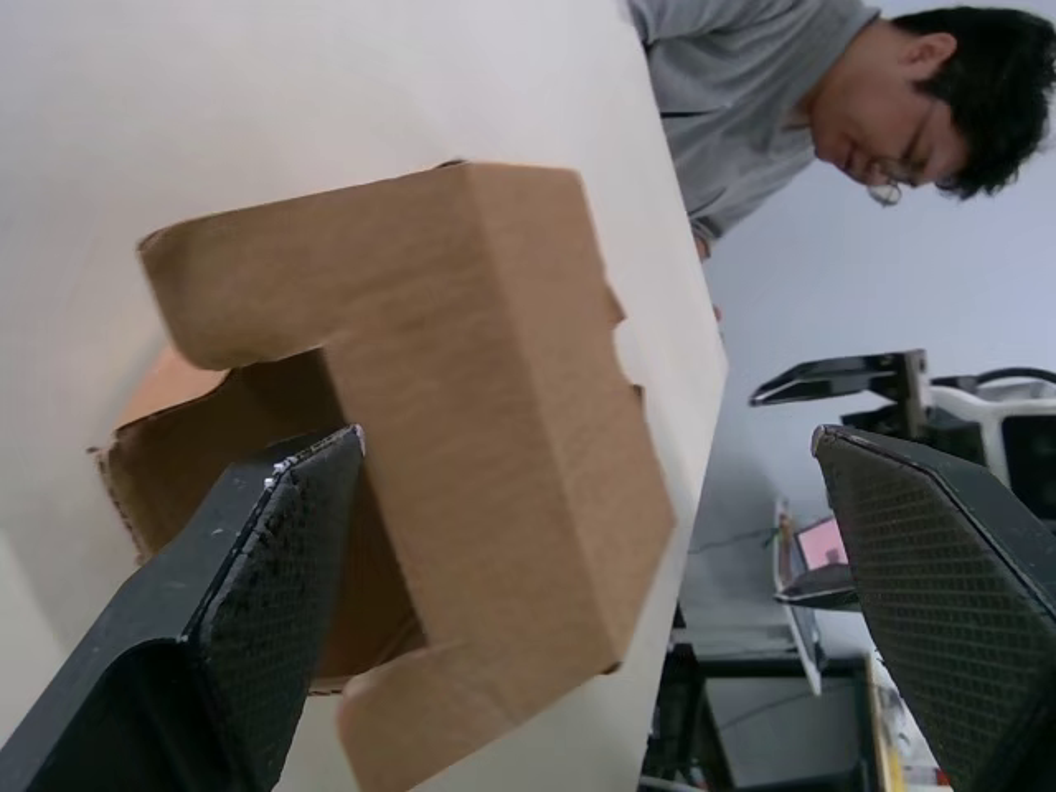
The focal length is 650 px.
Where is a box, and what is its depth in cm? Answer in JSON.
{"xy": [434, 309], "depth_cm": 10.4}
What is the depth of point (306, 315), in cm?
9.9
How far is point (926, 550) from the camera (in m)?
0.07
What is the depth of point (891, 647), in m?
0.08
